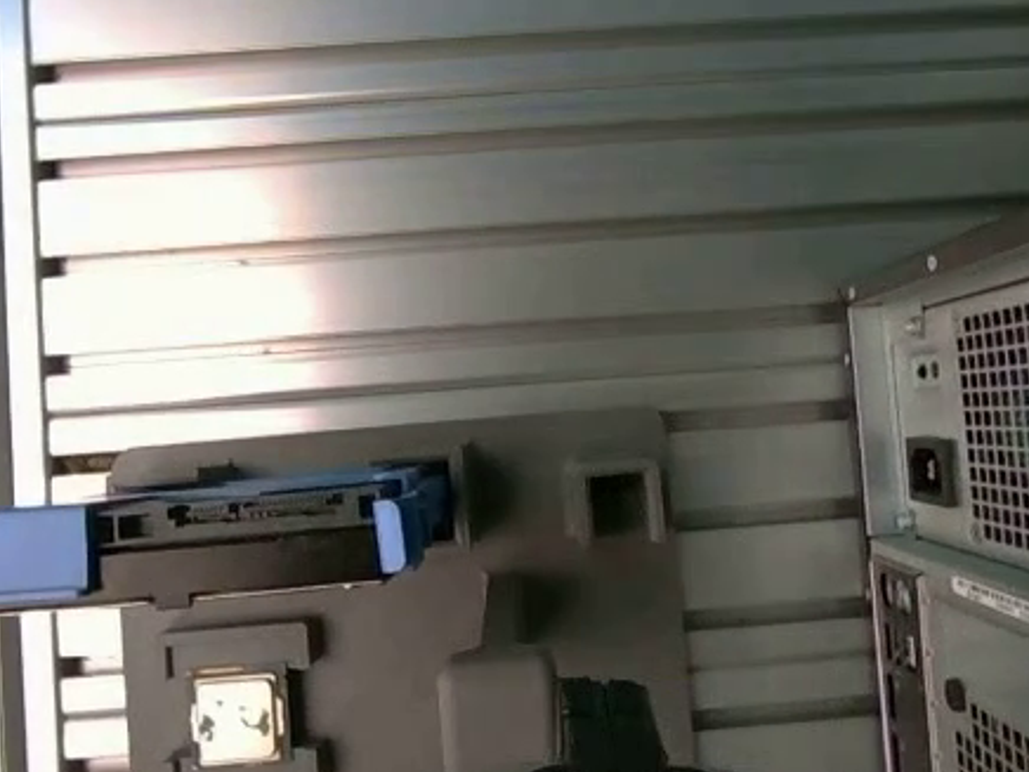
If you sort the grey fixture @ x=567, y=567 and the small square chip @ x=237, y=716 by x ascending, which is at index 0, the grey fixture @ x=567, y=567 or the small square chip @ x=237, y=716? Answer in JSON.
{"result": "the small square chip"}
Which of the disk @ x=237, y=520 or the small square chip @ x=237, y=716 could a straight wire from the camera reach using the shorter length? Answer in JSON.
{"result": "the disk"}
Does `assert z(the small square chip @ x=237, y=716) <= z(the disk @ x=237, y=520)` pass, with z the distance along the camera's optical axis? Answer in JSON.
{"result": "no"}
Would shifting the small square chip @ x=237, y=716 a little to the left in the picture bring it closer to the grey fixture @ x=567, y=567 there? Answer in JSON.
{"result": "no"}
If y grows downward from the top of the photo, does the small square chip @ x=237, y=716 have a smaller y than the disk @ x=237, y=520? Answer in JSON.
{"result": "no"}
